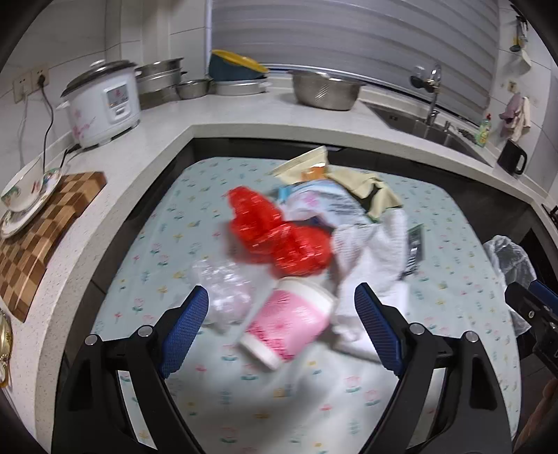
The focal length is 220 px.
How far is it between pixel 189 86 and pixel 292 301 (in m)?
0.900

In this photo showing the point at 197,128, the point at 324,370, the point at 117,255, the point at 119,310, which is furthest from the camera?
the point at 197,128

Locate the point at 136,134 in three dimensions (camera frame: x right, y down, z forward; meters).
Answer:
(-0.392, -0.251, 0.453)

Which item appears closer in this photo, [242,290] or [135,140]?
[242,290]

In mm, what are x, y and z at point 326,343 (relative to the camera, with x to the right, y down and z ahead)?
(51, 129, 209)

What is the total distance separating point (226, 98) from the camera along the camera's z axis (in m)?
0.697

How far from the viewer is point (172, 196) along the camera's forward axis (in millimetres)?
389

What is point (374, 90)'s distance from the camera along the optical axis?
2.780ft

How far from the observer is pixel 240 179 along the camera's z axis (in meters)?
0.429

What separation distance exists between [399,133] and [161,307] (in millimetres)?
713

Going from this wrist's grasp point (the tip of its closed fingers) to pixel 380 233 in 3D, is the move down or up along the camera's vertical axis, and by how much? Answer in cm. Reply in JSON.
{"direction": "up", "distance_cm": 2.8}

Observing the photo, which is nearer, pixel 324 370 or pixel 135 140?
pixel 324 370

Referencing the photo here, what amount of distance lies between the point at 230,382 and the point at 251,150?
50.2cm

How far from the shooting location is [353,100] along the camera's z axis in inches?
24.19

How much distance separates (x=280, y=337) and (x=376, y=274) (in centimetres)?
11.4

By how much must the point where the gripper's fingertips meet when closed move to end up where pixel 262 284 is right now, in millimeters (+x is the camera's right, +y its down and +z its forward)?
(-21, 38, 132)

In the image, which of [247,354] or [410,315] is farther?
[410,315]

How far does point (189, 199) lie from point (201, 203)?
0.030 m

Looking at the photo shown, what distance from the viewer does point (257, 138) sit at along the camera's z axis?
502mm

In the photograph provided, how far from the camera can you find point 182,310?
8.4 centimetres

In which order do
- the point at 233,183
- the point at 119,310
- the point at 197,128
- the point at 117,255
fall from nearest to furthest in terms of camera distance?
the point at 119,310
the point at 117,255
the point at 233,183
the point at 197,128

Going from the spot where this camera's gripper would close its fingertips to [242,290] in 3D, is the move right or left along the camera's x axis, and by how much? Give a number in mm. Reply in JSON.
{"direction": "left", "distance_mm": 38}

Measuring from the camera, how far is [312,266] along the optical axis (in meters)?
0.251

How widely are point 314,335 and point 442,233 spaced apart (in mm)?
343

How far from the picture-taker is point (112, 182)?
293 mm

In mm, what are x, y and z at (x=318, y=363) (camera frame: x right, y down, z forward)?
(41, 145, 192)

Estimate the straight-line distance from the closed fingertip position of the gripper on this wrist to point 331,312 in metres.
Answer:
0.082
